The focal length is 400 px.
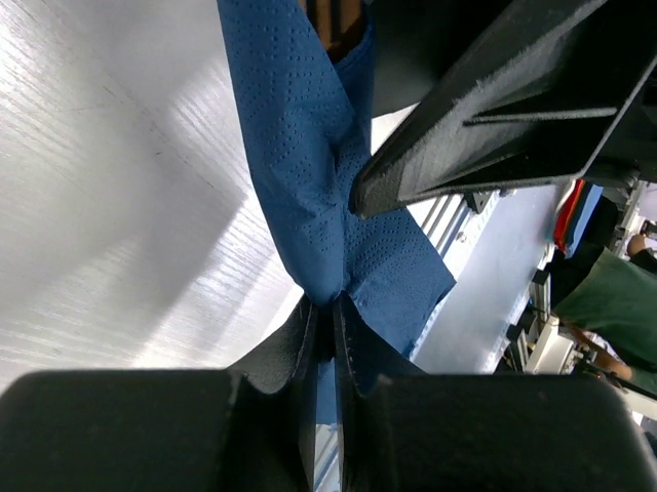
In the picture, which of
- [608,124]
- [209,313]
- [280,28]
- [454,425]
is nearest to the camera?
[454,425]

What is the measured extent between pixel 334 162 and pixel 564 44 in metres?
0.069

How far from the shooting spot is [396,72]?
142 mm

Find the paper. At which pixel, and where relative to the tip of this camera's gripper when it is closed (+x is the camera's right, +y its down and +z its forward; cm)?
[320, 246], offset (-0.1, -1.9, -3.0)

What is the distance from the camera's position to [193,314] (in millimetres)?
197

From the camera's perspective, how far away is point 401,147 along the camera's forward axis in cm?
10.1

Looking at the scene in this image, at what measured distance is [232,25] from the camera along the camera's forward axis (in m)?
0.093

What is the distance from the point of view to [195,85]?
0.161m

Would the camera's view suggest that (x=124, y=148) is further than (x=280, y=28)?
Yes

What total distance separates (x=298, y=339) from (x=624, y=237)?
10.424 feet

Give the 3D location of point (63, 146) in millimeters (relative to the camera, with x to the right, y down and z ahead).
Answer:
(-89, -35, 133)

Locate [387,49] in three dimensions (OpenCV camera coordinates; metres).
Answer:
(0.019, -0.068, 0.133)

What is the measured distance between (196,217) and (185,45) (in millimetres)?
70

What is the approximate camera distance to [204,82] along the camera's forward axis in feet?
0.535

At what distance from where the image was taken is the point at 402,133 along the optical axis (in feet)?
0.334

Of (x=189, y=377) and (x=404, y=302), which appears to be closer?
(x=189, y=377)

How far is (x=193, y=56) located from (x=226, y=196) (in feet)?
0.197

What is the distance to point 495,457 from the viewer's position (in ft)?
0.097
